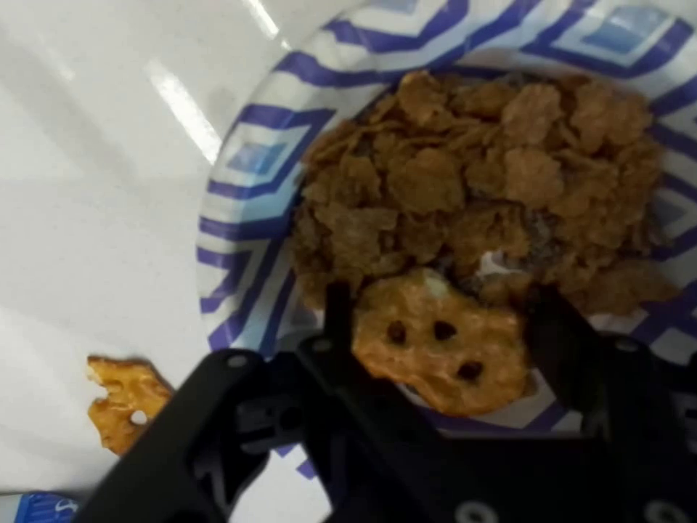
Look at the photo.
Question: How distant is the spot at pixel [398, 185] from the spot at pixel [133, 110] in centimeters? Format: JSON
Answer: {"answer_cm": 8.3}

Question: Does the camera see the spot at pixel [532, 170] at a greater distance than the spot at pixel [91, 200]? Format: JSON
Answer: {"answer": false}

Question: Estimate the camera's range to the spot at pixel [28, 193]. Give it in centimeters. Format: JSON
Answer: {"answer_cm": 16.7}

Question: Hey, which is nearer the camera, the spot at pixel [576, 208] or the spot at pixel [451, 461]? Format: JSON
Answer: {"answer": "spot at pixel [451, 461]"}

